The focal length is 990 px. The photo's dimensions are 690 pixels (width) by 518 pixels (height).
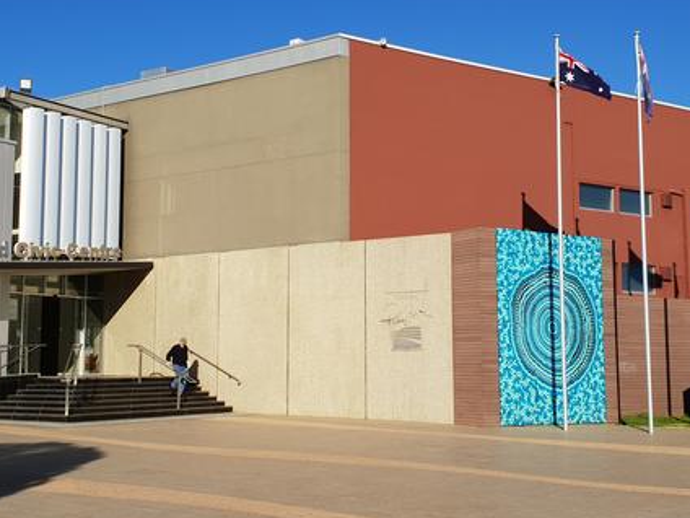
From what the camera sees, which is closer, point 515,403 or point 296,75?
point 515,403

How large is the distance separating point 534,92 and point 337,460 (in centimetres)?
1758

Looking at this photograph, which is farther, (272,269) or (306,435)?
(272,269)

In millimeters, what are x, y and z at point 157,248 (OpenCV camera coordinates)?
(-5978, -338, 31699)

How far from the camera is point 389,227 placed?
2769 cm

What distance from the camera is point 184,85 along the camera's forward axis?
3119cm

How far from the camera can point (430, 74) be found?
95.1ft

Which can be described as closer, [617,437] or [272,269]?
[617,437]

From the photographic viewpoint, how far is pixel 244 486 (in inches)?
548

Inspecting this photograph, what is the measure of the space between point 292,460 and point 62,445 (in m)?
4.99

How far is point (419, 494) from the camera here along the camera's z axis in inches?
523

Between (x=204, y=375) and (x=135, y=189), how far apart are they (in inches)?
281

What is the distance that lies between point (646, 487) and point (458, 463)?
3617mm

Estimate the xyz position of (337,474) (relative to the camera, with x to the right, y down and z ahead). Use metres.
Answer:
(-0.11, 3.29, 15.18)

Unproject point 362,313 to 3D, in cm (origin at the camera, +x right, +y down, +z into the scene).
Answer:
(44, 140, 2562)

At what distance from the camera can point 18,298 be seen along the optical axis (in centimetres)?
2976

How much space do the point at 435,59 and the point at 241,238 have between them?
7761mm

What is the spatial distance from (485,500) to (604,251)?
556 inches

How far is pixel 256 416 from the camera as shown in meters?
27.0

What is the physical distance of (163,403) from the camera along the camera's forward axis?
27.1 metres

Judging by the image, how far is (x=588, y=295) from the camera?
25.1 meters
